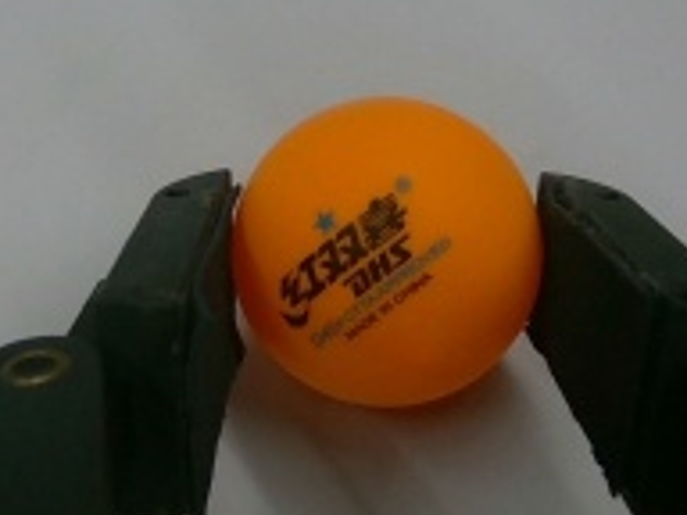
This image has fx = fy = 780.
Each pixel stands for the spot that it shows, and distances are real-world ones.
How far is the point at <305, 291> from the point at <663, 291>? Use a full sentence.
The distance separating the point at <305, 291> and the point at <663, 291> is roughly 32 mm.

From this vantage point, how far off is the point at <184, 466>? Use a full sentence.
In this image, the depth of the point at <184, 466> is roughly 70 mm.

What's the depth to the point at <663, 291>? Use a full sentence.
The estimated depth of the point at <663, 291> from the camera is 68 mm.

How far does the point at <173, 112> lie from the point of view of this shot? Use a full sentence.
The point at <173, 112> lies at roughly 128 mm from the camera.

